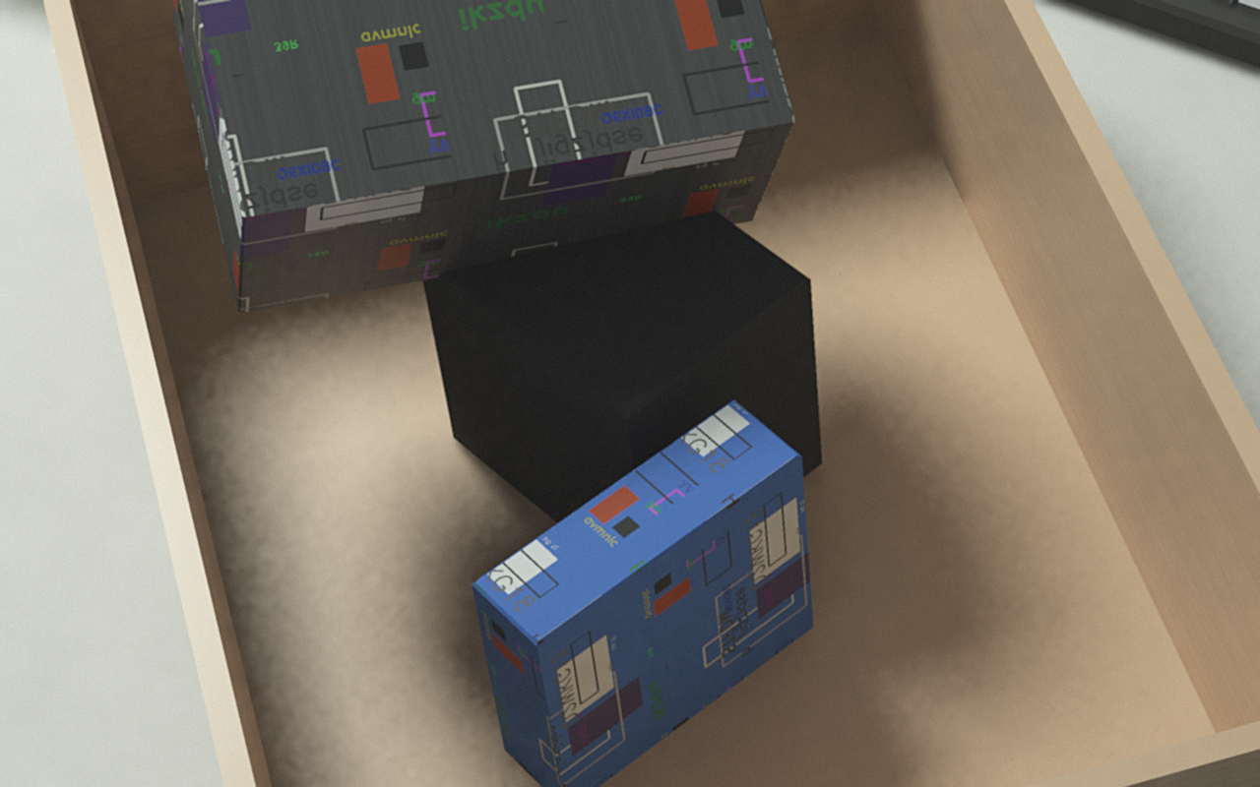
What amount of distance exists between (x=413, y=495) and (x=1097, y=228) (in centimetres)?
21.8

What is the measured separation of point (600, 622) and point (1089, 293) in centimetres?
16.6

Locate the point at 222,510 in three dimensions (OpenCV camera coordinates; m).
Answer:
(-0.118, 0.034, 0.959)

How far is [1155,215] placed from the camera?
1007 mm

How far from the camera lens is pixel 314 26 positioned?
2.801 feet

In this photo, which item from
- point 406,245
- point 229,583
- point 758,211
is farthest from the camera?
point 758,211

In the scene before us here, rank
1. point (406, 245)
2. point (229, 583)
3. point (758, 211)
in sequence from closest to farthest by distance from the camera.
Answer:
1. point (406, 245)
2. point (229, 583)
3. point (758, 211)

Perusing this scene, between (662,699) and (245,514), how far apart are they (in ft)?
0.492

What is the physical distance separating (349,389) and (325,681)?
0.106 meters

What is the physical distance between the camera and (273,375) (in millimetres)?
991

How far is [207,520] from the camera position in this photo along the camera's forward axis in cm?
94.9

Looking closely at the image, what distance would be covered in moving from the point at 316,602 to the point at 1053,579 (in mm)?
207

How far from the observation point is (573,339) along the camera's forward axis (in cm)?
88.3

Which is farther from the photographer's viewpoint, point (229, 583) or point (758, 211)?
point (758, 211)

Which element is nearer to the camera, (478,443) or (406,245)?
(406,245)

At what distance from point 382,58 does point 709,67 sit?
0.280 feet

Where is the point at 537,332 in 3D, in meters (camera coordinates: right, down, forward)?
(-0.025, -0.016, 0.886)

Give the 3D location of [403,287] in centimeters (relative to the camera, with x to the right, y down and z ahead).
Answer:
(-6.9, -3.2, 101.0)

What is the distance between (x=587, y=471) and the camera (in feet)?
2.971

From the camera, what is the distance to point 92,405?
0.993 m

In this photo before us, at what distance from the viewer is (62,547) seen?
0.959 metres

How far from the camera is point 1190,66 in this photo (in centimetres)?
104.8
